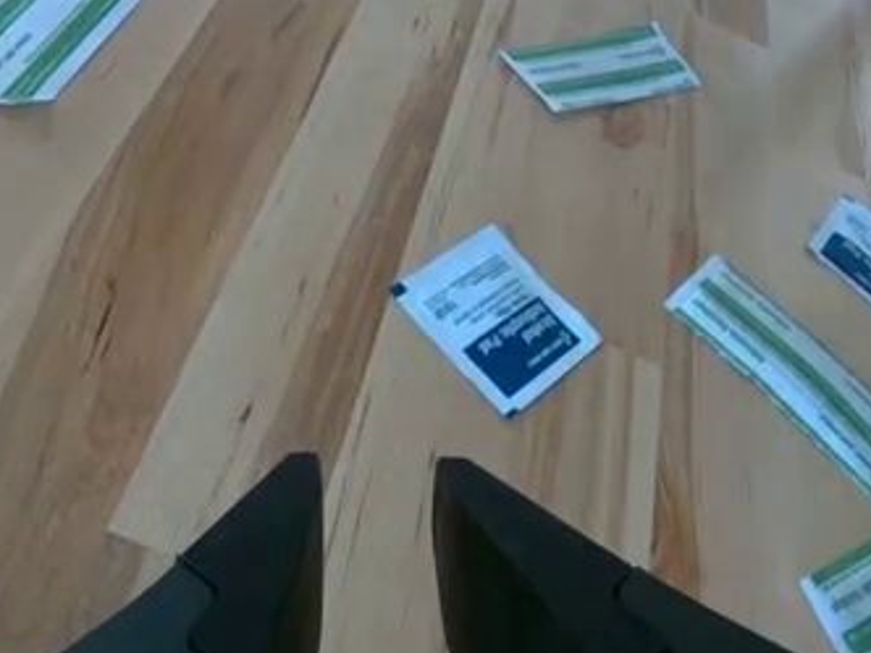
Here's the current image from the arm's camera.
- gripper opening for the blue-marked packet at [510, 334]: 0.051 m
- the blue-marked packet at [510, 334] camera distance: 0.250 m
